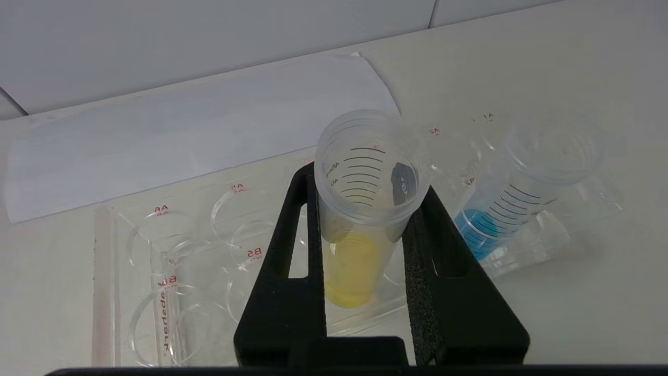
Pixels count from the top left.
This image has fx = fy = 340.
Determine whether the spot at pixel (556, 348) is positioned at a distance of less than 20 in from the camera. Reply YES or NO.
YES
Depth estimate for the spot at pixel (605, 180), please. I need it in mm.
265 mm
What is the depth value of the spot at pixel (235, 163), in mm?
263 mm
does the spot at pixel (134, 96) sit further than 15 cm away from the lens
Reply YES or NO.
YES
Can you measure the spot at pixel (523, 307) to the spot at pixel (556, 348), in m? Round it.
0.03 m
